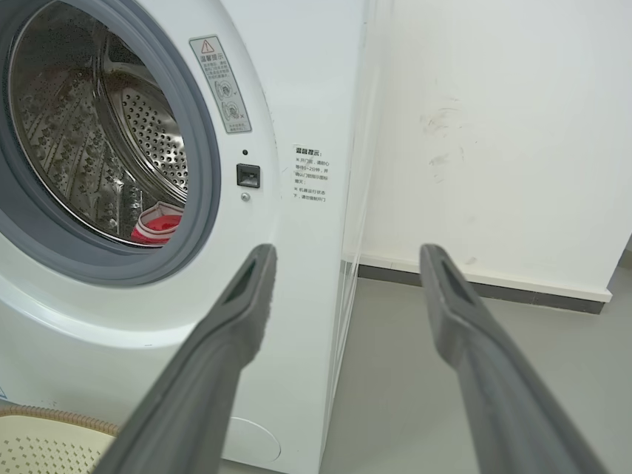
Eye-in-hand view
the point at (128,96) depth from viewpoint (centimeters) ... 71.8
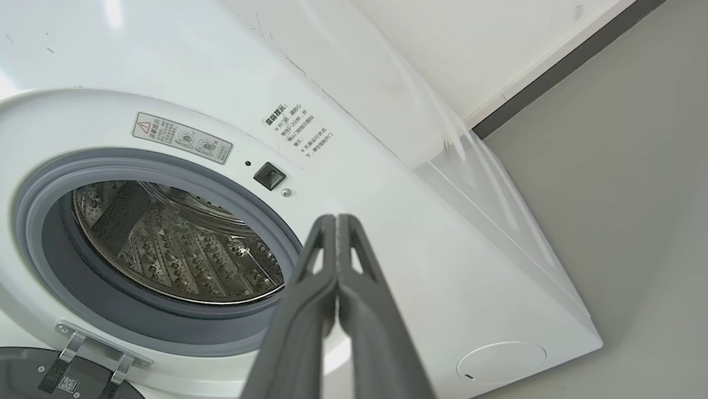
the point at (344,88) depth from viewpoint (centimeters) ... 31.4
